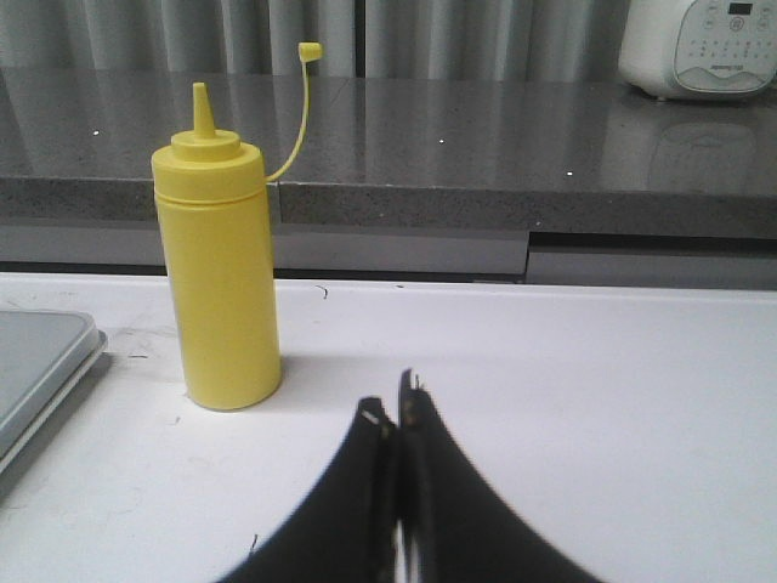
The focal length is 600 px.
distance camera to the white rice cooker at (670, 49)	32.7 in
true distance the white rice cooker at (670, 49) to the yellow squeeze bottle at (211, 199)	29.6 in
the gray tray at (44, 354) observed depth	15.1 in
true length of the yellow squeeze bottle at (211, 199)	7.8 in
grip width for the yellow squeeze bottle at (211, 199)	2.4 in
